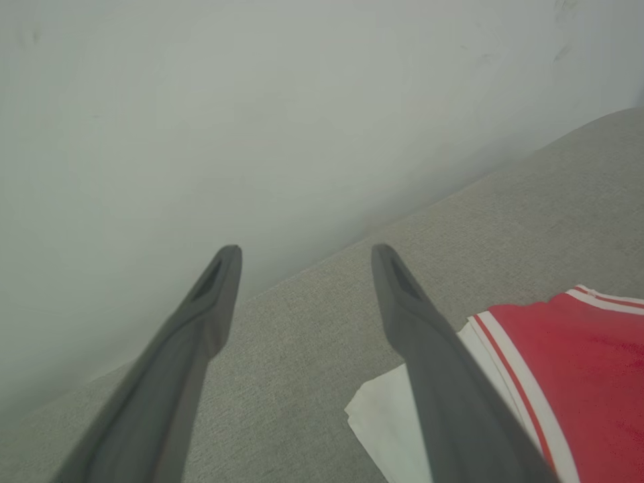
1. Depth to the spot at (x=490, y=94), please. (in metres)
0.502
2. Calculate the distance from the spot at (x=490, y=94) to the spot at (x=15, y=35). (in metres)
0.577
3. The spot at (x=324, y=135) and the spot at (x=63, y=27): which is further from the camera?
spot at (x=324, y=135)
4. Estimate the camera's range to the spot at (x=193, y=253). (in metres)
0.443
5. Compute the depth of the spot at (x=15, y=35) in camera coordinates. (in metres)
0.243
6. Which is nearer in depth, the spot at (x=551, y=186) or the spot at (x=430, y=277)?
spot at (x=430, y=277)
